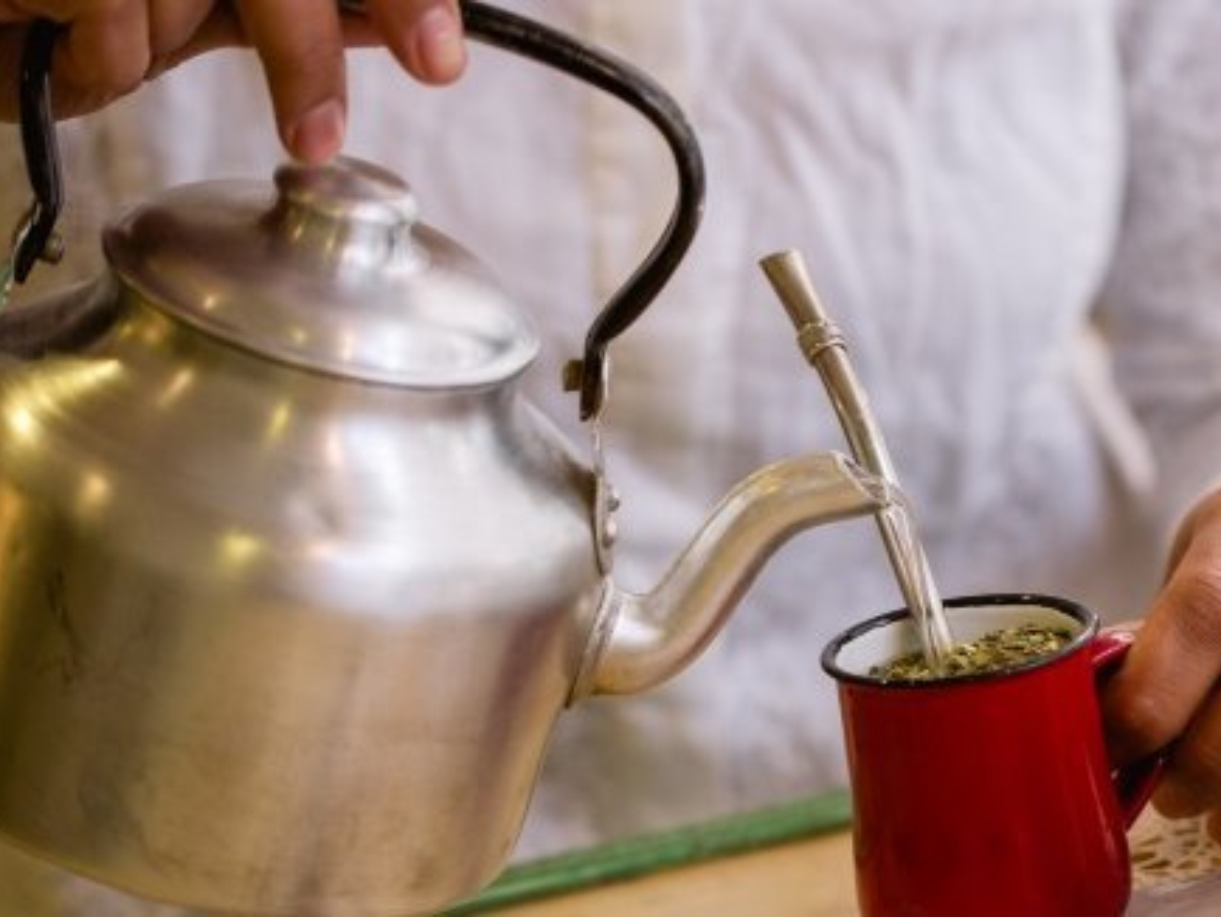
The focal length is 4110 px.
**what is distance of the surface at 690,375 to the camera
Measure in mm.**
About 1594 millimetres.

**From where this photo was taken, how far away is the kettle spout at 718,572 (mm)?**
About 1130 millimetres.

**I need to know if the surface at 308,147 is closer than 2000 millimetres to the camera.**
Yes.

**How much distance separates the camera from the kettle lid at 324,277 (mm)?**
About 1045 millimetres.

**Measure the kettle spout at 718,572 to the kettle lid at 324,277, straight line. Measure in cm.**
About 14.9 centimetres.

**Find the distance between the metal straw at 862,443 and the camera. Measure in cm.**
About 114.0 centimetres.

